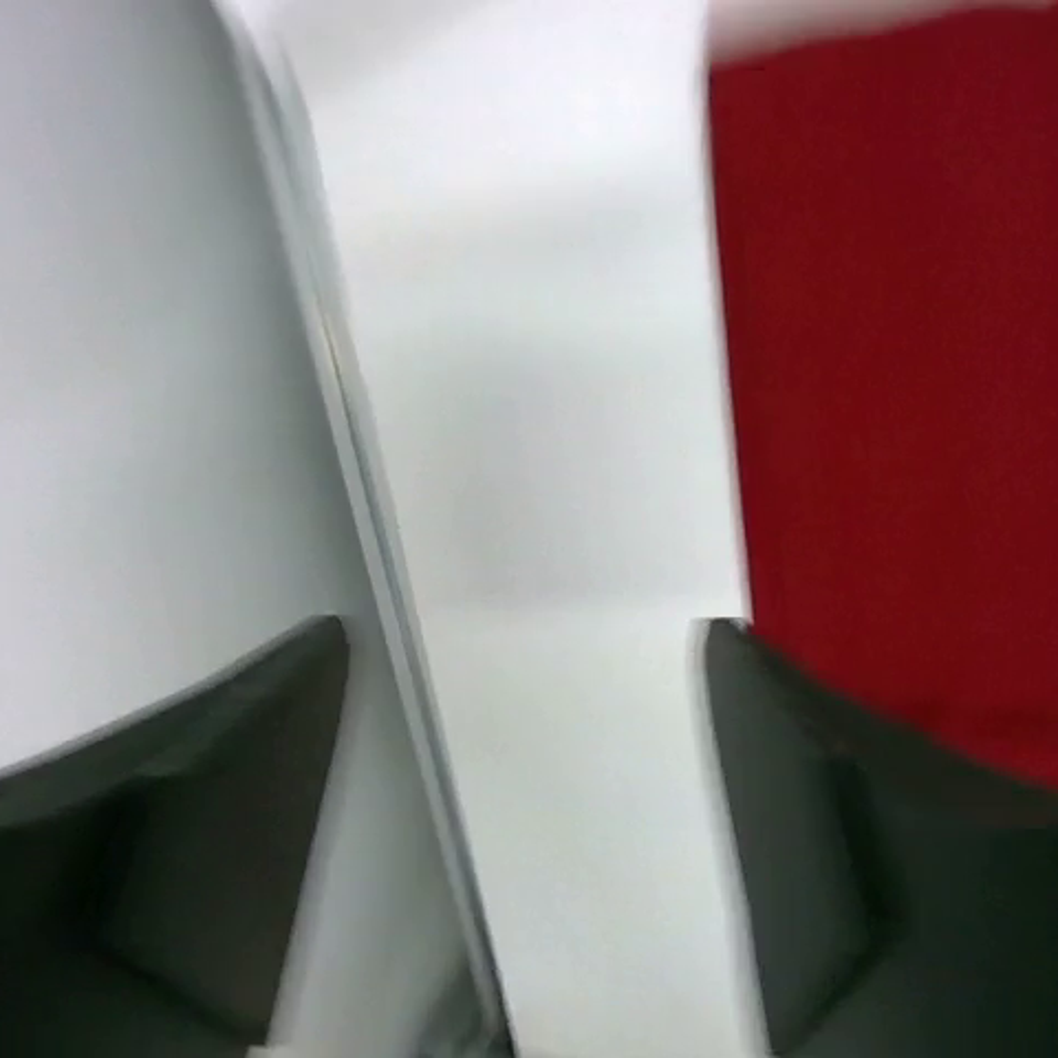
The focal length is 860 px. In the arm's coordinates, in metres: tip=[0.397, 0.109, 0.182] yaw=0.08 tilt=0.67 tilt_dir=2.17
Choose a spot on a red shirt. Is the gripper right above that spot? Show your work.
Red shirt: at (973, 375)
Going straight down, the gripper lands at: (730, 443)
Offset right in the image ≈ 0.077 m
Offset up in the image ≈ 0.028 m
Image right, in the arm's axes = (cos(yaw), sin(yaw)) = (cos(0.08), sin(0.08)) = (0.997, 0.080)
Image up, in the arm's axes = (-sin(yaw), cos(yaw)) = (-0.080, 0.997)
Move = offset right * image right + offset up * image up = 0.077 * (0.997, 0.080) + 0.028 * (-0.080, 0.997) = (0.075, 0.034) m
Goal = tip + move = (0.397, 0.109) + (0.075, 0.034) = (0.472, 0.143) m
Distance to move = sqrt(0.075^2 + 0.034^2) = 0.082 m
Lined up (within 0.02 m)? 0.082 >= 0.02, so no
